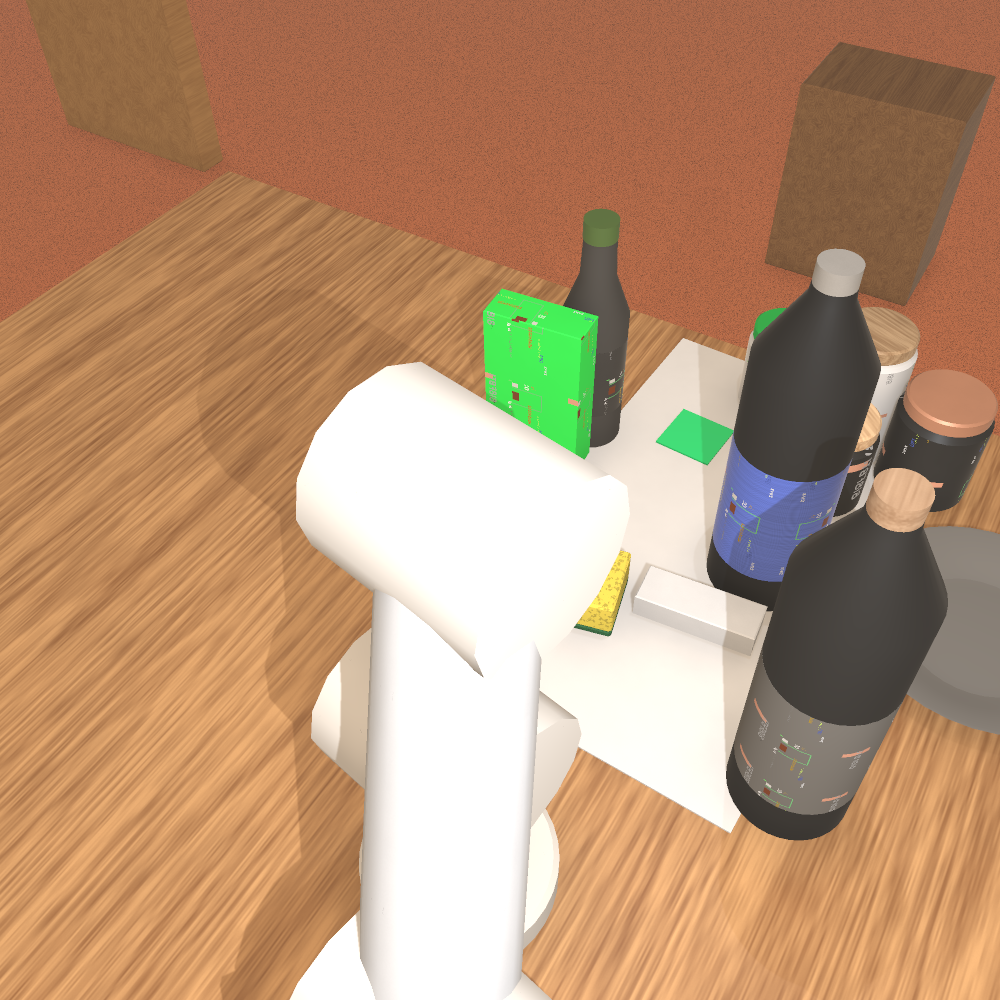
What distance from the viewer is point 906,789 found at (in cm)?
74.2

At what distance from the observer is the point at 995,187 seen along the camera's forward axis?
9.721 feet

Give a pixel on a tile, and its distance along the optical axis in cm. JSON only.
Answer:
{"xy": [695, 436], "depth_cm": 98.8}

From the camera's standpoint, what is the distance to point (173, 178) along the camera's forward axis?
3073mm

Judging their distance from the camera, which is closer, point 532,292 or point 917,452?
point 917,452

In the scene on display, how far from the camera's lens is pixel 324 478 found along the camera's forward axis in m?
0.438

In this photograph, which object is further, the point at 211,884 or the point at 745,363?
the point at 745,363

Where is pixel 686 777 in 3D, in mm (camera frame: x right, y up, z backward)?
(136, -203, -749)

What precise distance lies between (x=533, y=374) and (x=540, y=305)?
0.060m

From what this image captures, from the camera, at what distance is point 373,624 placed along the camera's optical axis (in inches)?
17.81

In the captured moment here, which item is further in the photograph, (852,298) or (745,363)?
(745,363)

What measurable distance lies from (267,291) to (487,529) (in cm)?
84.8

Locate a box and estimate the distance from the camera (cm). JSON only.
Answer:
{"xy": [542, 366], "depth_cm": 88.0}

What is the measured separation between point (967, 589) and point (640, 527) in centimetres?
27.6

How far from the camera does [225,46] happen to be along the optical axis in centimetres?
368.8

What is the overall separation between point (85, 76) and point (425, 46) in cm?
118.5

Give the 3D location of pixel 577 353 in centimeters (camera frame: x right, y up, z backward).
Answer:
(6.4, 12.2, -85.1)

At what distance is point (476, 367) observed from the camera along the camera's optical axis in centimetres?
106.9

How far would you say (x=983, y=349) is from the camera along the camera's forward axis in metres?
2.471
